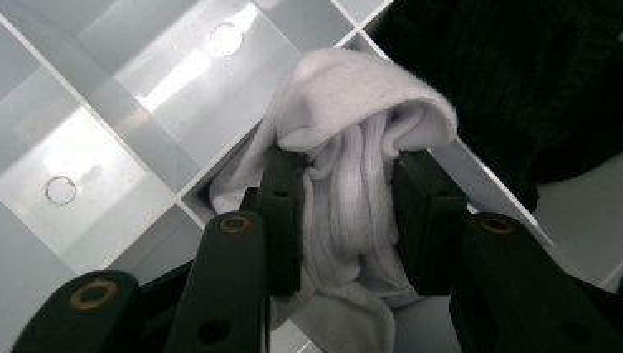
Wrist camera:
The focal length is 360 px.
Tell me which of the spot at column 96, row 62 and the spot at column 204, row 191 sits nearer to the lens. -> the spot at column 204, row 191
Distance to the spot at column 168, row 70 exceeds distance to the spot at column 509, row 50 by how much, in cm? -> 5.9 cm
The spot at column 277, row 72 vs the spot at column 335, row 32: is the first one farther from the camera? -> yes
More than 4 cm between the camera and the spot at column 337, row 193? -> yes
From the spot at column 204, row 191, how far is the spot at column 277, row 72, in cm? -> 6.9 cm
